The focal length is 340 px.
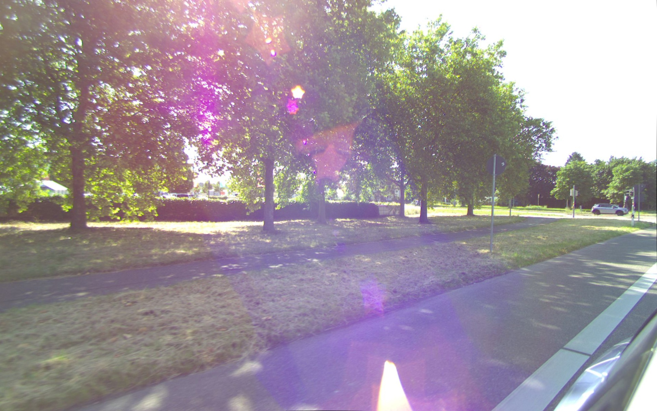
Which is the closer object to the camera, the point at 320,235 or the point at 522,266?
the point at 522,266

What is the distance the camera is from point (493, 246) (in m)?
11.7

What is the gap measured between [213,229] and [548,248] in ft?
50.9

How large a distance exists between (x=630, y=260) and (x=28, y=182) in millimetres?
26992

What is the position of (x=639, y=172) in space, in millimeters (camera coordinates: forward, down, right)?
(68691, -5669, 63697)

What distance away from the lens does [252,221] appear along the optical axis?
2833 cm

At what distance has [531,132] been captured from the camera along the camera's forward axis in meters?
36.0

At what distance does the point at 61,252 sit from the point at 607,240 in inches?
781

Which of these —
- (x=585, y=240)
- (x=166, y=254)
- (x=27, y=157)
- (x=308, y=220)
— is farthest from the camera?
(x=308, y=220)

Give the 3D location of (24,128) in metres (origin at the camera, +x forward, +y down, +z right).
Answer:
(15.64, -3.21, -13.81)

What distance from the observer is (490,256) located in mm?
9380

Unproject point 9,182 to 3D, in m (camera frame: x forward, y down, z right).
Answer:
(16.21, -0.87, -15.00)

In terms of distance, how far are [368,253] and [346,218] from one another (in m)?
23.6

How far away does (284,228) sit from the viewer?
21088mm

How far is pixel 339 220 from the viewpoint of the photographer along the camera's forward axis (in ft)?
97.0

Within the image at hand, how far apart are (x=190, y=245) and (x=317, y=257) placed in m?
4.63

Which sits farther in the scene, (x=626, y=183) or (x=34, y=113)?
(x=626, y=183)

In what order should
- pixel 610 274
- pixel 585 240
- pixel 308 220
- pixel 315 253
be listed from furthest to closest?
pixel 308 220 → pixel 585 240 → pixel 315 253 → pixel 610 274

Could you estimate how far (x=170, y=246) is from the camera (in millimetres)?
11244

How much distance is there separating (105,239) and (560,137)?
3930cm

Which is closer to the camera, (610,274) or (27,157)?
(610,274)

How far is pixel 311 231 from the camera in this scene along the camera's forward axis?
18.7 meters

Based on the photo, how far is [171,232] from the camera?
16038 mm
